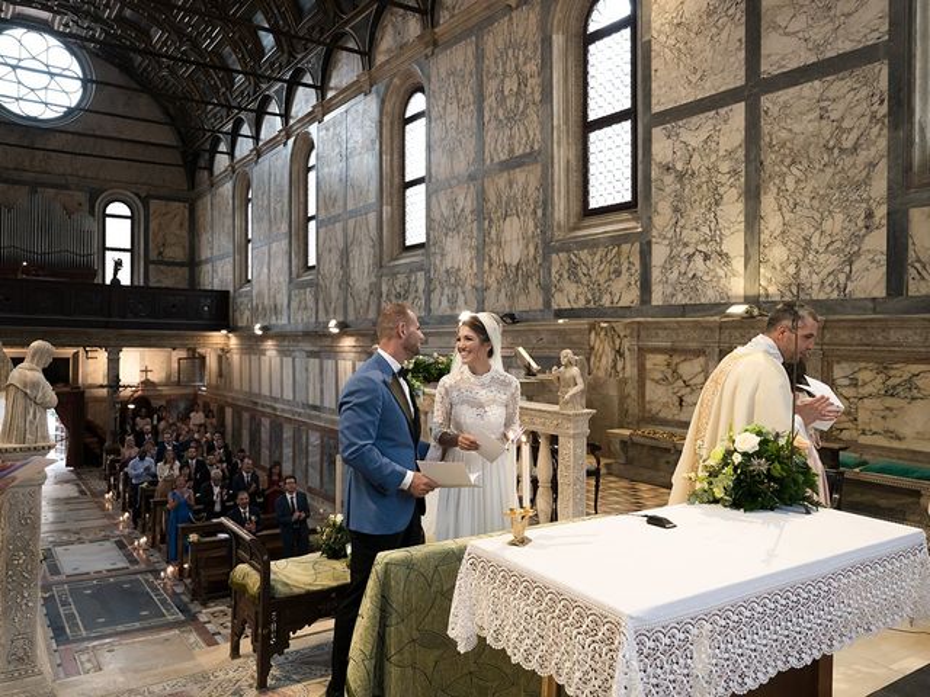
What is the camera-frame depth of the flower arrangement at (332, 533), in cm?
574.6
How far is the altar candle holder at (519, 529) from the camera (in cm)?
282.4
